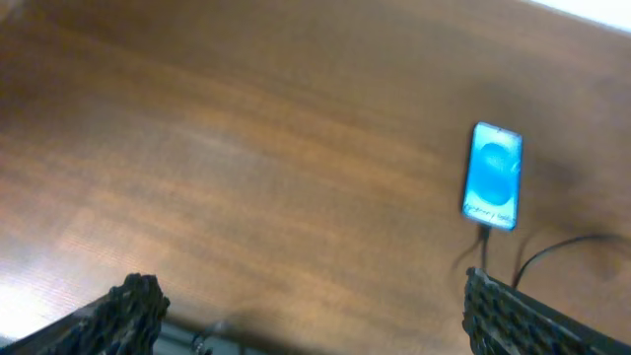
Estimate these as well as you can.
Operator: whether the spot at (x=427, y=197) is farther from the viewer than the spot at (x=476, y=72)
A) No B) Yes
Robot: A
Operator: the spot at (x=260, y=109) or the spot at (x=555, y=52) nearer to camera
A) the spot at (x=555, y=52) B) the spot at (x=260, y=109)
Robot: B
Operator: What's the depth of the spot at (x=51, y=99) in this frame?
A) 6.6 in B) 16.6 in C) 10.5 in D) 26.4 in
Robot: B
